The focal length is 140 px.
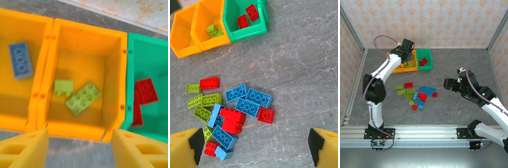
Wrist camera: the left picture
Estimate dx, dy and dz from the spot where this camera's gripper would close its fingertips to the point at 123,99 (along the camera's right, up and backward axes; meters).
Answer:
(0.060, 0.013, -0.108)

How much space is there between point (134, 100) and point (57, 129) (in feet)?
0.488

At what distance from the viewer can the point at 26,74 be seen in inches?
9.26

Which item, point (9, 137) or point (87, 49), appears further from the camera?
point (87, 49)

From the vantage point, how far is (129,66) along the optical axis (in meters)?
0.214

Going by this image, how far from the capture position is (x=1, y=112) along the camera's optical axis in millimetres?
237

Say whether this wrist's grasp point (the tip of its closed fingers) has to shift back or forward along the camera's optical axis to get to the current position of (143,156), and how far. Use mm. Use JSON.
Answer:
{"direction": "back", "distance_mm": 34}

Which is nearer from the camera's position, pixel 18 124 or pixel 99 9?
pixel 18 124

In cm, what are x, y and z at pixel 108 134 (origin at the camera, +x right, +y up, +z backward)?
(3.8, -7.9, -21.7)

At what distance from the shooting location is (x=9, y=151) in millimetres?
69

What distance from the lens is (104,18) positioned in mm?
322

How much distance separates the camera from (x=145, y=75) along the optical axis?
11.82 inches

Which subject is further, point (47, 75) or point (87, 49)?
point (87, 49)

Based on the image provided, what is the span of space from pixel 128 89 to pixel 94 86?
3.03 inches

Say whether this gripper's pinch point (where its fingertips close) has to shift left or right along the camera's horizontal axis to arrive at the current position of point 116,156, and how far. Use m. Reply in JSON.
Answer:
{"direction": "right", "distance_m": 0.023}

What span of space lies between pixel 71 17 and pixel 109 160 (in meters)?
0.305

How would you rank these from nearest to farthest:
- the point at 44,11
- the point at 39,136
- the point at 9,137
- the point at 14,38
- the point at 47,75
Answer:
1. the point at 39,136
2. the point at 47,75
3. the point at 9,137
4. the point at 14,38
5. the point at 44,11

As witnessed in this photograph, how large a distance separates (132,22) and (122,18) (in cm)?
2.5

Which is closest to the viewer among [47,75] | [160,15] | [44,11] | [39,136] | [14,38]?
[39,136]

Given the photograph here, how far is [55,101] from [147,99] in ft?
0.576

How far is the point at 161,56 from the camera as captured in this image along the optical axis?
0.862 ft

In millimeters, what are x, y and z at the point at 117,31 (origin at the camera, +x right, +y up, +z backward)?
(54, 85, -226)

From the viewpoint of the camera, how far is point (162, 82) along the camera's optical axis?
29.0cm

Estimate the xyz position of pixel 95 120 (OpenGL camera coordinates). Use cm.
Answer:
(2.1, -6.9, -26.2)

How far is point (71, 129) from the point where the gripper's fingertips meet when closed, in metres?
0.124

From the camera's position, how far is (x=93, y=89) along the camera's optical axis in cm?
26.5

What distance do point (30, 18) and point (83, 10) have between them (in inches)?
6.10
